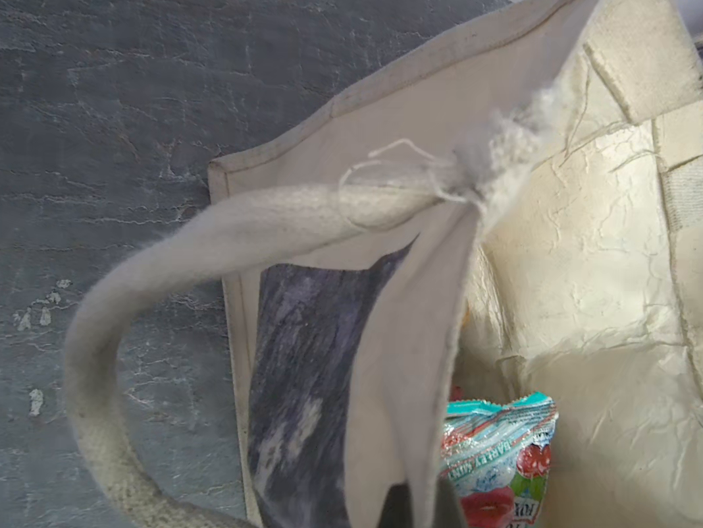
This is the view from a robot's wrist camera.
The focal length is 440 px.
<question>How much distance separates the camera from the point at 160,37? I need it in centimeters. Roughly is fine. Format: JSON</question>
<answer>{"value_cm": 37}</answer>
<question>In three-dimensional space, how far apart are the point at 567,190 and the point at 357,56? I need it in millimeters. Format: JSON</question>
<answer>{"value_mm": 257}</answer>
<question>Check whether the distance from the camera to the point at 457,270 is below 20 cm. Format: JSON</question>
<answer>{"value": true}</answer>
